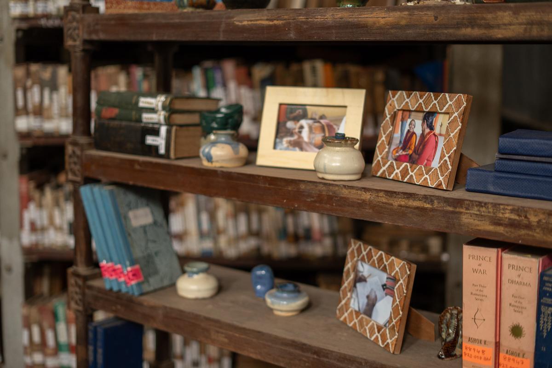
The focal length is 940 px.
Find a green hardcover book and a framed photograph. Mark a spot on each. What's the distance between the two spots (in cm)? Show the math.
Green hardcover book: at (157, 102), depth ≈ 172.4 cm
Framed photograph: at (376, 294), depth ≈ 157.2 cm
Offset across the image ≈ 51.2 cm
Depth offset = 172.4 - 157.2 = 15.2 cm
Total distance = sqrt(offset across the image^2 + depth offset^2) = sqrt(51.2^2 + 15.2^2) = 53.4 cm
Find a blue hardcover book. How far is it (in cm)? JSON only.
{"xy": [118, 234], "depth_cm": 177.2}
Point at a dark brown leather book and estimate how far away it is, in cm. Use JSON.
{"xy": [148, 138], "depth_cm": 173.2}
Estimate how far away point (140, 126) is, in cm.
174.4
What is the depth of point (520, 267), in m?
1.364
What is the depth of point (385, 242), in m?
2.397
